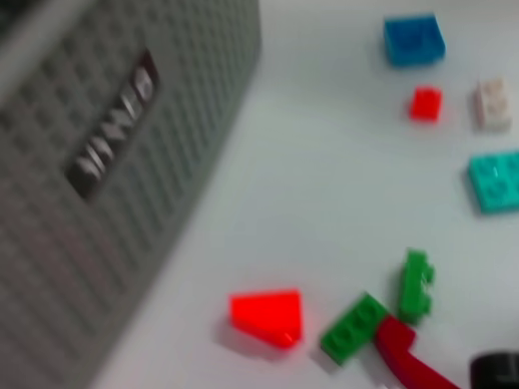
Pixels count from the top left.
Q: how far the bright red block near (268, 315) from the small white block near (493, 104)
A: Around 17.6 cm.
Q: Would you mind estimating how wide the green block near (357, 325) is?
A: I'd say 1.5 cm.
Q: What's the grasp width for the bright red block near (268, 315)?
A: Probably around 2.1 cm.
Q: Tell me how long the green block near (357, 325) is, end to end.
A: Probably 3.2 cm.
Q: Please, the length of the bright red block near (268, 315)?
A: 3.1 cm or so.
